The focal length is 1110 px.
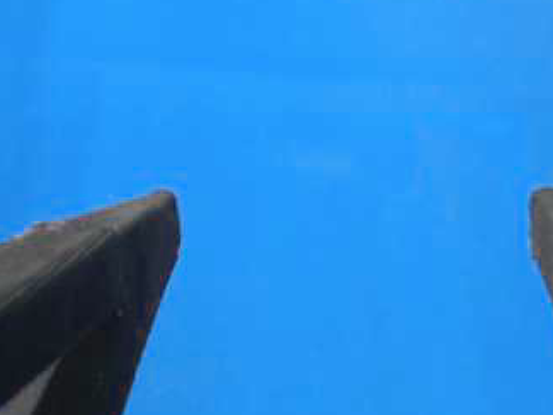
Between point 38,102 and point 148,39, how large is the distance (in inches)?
2.75

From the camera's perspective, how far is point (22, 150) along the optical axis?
51.2cm

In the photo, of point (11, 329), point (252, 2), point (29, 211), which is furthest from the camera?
point (252, 2)

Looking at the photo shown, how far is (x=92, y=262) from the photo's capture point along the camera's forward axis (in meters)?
0.128

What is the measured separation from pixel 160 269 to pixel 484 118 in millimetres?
407

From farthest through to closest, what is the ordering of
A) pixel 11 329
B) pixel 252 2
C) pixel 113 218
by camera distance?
pixel 252 2
pixel 113 218
pixel 11 329

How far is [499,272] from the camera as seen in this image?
47.3 centimetres

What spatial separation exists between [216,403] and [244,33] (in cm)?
22.7

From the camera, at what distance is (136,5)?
1.935 feet

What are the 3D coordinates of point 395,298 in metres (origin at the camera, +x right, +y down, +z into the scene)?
(0.049, 0.038, 0.461)

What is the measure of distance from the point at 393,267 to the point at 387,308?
2.3 cm

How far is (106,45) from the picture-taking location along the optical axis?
1.858 ft

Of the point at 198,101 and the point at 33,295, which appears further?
the point at 198,101

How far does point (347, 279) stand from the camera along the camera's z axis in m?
0.467

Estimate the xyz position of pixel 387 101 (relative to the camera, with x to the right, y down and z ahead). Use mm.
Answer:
(55, -53, 547)

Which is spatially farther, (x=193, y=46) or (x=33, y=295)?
(x=193, y=46)

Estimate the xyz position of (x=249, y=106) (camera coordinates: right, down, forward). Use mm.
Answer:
(-13, -49, 540)

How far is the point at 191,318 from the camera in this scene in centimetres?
45.0

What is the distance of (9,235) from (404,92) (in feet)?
0.667

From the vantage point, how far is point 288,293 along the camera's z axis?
0.461 metres

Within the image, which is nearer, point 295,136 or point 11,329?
point 11,329

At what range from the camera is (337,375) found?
0.434 meters

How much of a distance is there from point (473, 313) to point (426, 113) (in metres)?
0.125
